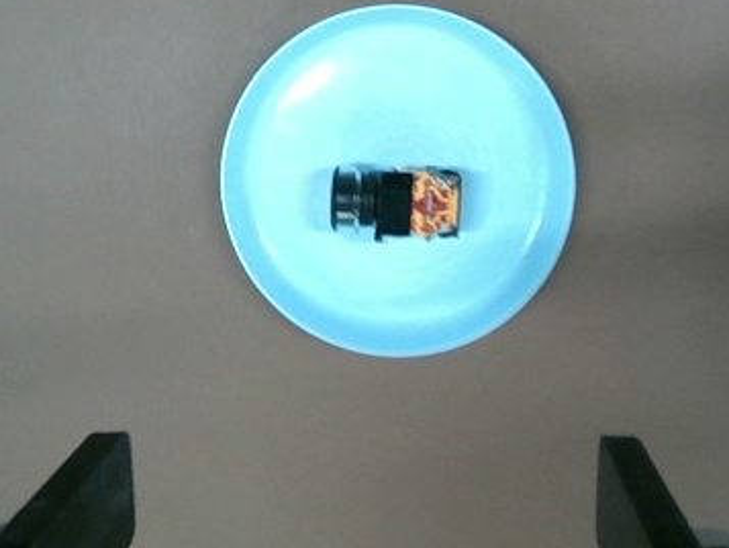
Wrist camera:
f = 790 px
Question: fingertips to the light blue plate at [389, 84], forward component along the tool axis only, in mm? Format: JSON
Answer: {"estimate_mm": 265}

